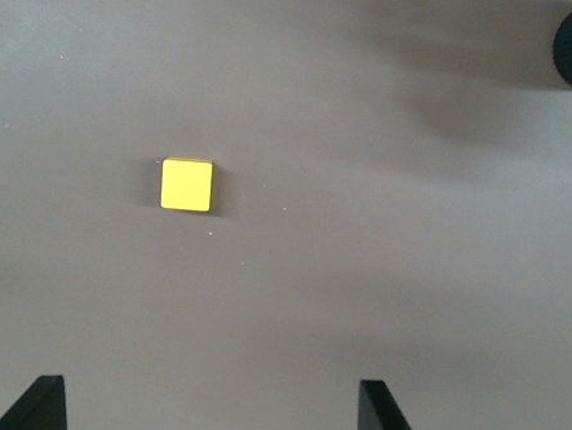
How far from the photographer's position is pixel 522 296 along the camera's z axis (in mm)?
622

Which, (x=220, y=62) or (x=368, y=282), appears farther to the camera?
(x=368, y=282)

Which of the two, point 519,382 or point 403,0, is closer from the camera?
point 403,0

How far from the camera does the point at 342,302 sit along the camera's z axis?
59.7cm

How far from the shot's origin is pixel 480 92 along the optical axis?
576 mm

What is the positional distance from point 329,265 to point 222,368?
178 millimetres

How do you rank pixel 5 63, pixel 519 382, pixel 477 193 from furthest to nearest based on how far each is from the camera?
pixel 519 382
pixel 477 193
pixel 5 63

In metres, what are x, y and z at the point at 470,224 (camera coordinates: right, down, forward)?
(0.215, 0.010, 0.600)

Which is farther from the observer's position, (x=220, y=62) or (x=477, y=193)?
(x=477, y=193)

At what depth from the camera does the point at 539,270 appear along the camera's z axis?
24.37 inches

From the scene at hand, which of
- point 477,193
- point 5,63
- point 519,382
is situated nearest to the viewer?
point 5,63

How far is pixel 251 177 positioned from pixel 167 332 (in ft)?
0.678

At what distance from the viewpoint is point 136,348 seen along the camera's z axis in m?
0.578

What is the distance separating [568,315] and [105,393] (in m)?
0.570

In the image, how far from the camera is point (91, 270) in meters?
0.557

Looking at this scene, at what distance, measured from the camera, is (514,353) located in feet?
2.078

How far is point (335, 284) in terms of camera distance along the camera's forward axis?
59.3cm

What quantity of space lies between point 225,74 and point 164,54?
0.068 meters

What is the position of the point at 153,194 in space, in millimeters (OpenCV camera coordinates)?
(-149, -23, 551)

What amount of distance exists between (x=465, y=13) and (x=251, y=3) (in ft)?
0.775

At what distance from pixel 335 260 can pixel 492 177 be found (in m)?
0.205

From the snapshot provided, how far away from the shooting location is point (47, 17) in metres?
0.508

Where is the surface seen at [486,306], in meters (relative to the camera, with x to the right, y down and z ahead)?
(0.240, 0.110, 0.619)
